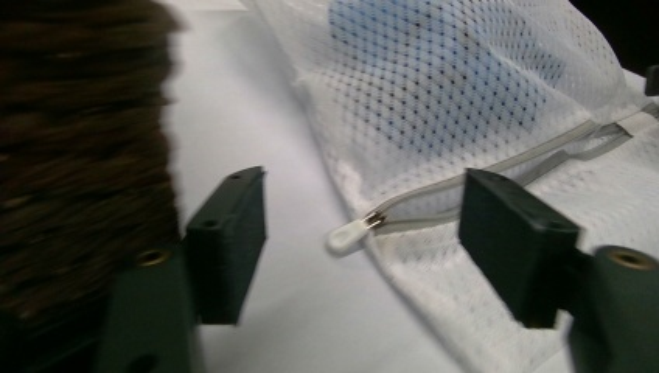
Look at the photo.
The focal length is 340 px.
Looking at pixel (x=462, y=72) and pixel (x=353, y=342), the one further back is pixel (x=462, y=72).
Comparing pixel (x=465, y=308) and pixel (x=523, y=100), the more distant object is pixel (x=523, y=100).
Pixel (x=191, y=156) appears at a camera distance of 0.18m.
